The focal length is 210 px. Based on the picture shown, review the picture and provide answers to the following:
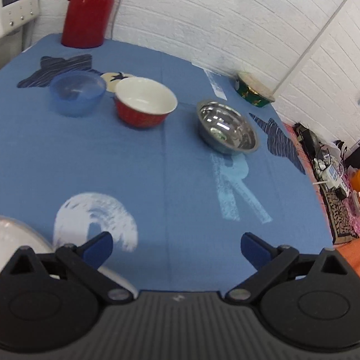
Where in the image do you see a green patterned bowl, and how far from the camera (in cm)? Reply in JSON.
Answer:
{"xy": [254, 89], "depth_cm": 59.9}

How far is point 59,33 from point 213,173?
684 mm

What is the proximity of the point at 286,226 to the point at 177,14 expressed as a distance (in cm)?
67.3

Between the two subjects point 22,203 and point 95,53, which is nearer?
point 22,203

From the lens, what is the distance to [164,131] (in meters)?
0.37

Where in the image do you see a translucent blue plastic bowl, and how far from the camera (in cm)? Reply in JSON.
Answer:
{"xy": [78, 92], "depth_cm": 33.5}

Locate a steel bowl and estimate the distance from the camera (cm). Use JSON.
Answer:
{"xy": [226, 127], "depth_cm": 43.1}

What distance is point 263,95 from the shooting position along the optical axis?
0.60 meters

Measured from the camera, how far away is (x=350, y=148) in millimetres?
1053

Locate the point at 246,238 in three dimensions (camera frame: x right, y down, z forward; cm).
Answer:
(4.4, 3.9, 12.9)

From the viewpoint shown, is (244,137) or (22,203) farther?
(244,137)

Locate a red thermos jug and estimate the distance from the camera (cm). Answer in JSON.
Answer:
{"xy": [85, 22], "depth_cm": 39.8}

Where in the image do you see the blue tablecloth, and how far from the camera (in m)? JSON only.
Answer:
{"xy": [146, 171], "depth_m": 0.306}

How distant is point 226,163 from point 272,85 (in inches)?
22.74

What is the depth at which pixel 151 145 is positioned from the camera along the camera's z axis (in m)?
0.34

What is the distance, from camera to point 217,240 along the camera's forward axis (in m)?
0.29

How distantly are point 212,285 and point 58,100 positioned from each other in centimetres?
36.0

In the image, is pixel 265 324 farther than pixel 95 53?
No

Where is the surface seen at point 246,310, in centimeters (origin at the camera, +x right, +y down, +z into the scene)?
(2.0, 3.9, 5.0)

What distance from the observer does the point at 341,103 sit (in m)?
0.77

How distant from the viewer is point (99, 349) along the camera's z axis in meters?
0.04

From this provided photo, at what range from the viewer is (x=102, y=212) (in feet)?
0.80
